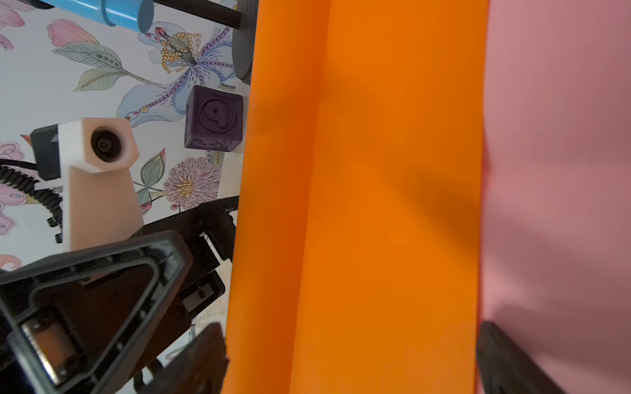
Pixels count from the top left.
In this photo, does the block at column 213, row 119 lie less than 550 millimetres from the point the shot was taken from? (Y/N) Y
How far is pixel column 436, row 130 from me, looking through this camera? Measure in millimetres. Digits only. 103
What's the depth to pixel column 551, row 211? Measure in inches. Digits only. 2.8
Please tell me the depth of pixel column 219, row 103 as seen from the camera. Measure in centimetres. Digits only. 35.6
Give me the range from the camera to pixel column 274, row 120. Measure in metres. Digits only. 0.149
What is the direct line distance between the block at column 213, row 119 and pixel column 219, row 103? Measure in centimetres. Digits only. 1.8
